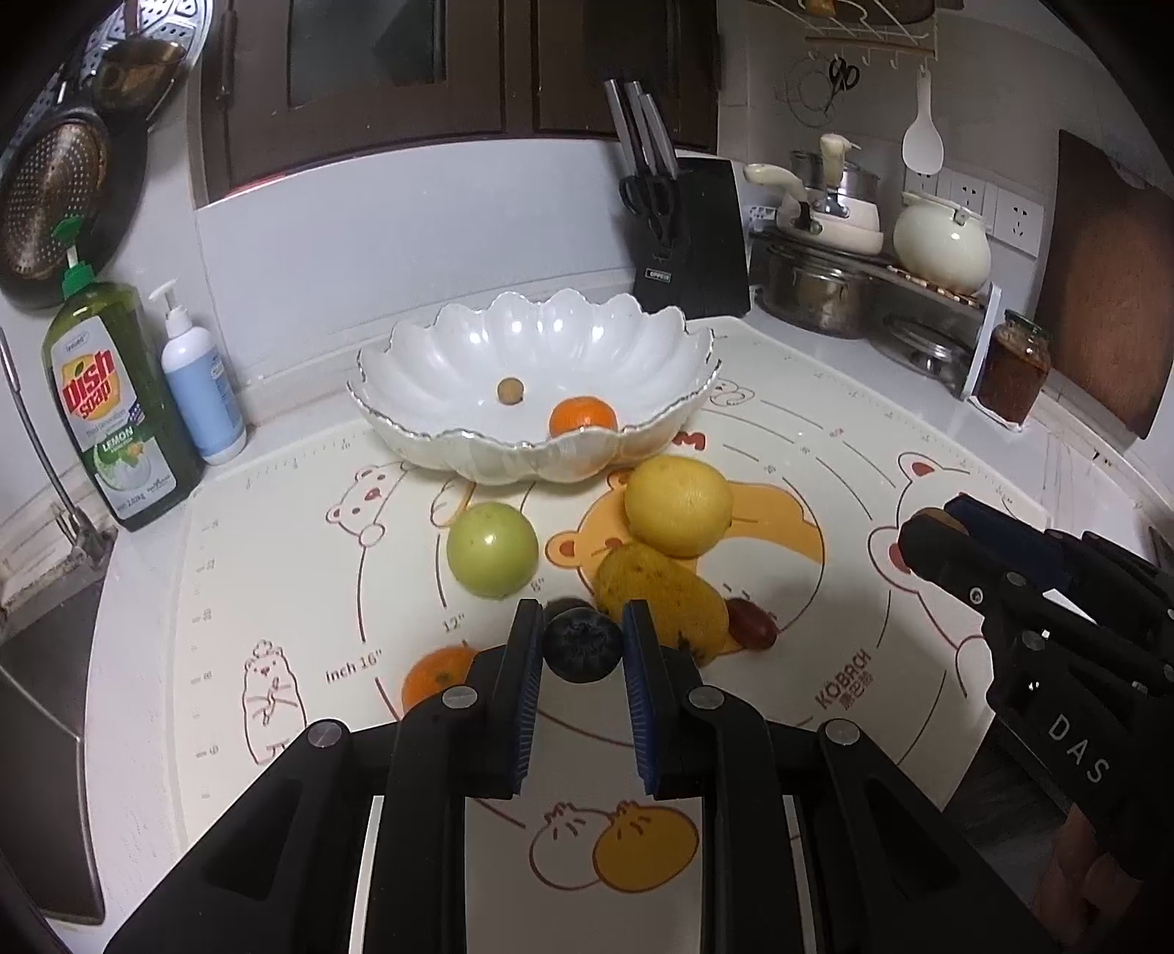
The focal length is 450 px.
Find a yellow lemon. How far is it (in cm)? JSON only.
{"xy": [677, 505], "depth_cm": 22.7}
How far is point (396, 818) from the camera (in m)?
0.045
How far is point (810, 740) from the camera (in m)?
0.064
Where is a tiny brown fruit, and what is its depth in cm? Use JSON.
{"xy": [508, 391], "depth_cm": 36.3}
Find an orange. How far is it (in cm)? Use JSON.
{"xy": [437, 674], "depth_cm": 15.9}
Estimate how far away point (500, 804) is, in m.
0.151
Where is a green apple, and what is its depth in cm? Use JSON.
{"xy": [492, 549], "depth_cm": 21.4}
